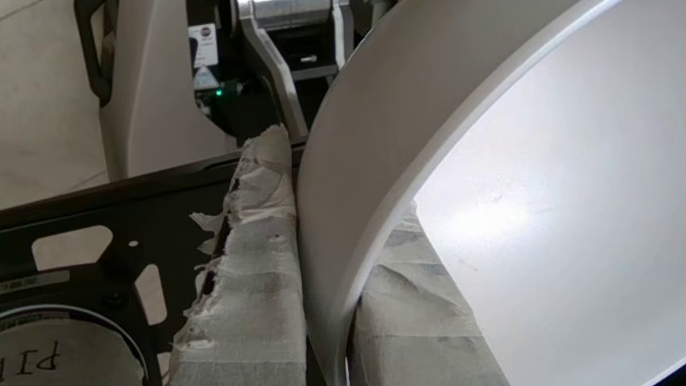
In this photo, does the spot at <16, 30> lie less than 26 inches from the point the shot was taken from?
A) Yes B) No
B
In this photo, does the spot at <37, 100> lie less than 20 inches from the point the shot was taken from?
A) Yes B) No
B
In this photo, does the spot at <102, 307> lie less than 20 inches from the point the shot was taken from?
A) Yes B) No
A
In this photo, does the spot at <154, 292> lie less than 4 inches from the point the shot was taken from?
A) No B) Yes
A
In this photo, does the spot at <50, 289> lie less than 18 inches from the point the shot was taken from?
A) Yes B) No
A
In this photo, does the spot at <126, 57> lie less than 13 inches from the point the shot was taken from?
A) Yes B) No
B
